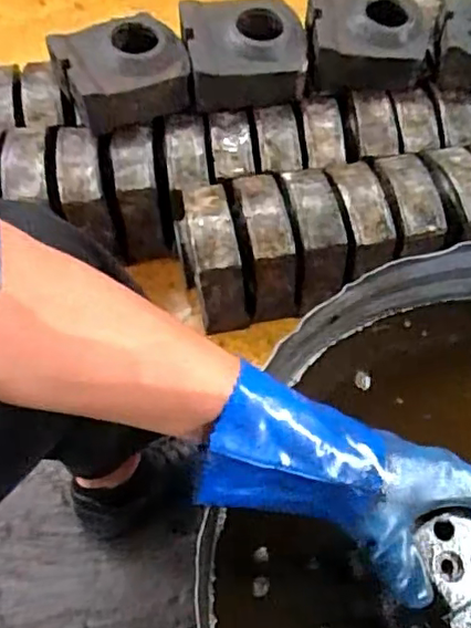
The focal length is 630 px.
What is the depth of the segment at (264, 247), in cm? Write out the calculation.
Edge pixels: (257, 175), (280, 318)
True size ~ 22.5 cm
Size in the image = sqrt((280 - 257)**2 + (318 - 175)**2) = 145 px
Depth = focal length * true size / size in the image = 630 * 22.5 / 145 = 97.8 cm
